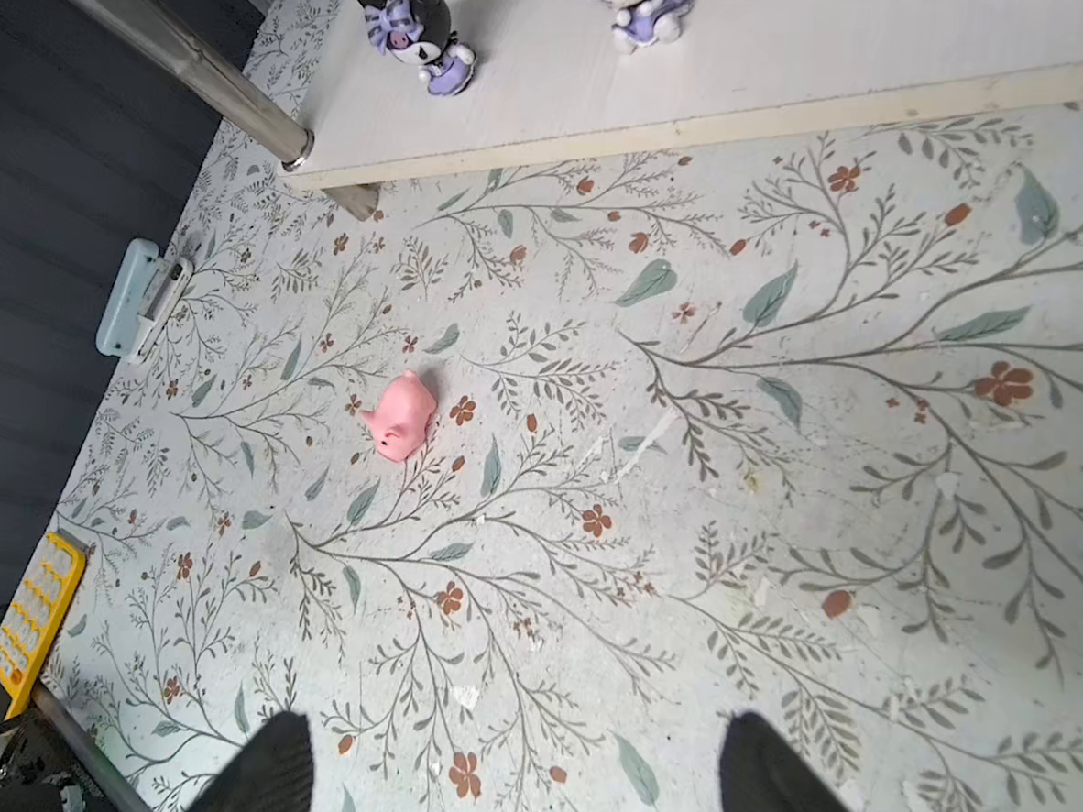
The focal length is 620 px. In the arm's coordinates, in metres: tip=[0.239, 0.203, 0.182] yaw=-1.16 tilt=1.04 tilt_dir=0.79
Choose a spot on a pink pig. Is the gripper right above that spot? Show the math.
Pink pig: at (405, 409)
Going straight down, the gripper lands at: (759, 726)
Gap right in the image: about -0.161 m
Gap up in the image: about 0.150 m
Image right, in the arm's axes = (cos(yaw), sin(yaw)) = (cos(-1.16), sin(-1.16)) = (0.399, -0.917)
Image up, in the arm's axes = (-sin(yaw), cos(yaw)) = (0.917, 0.399)
Move = gap right * image right + gap up * image up = -0.161 * (0.399, -0.917) + 0.150 * (0.917, 0.399) = (0.073, 0.207) m
New position = tip + move = (0.239, 0.203) + (0.073, 0.207) = (0.312, 0.410) m
Length of the move = sqrt(0.073^2 + 0.207^2) = 0.219 m
Lined up (within 0.02 m)? 0.219 >= 0.02, so no
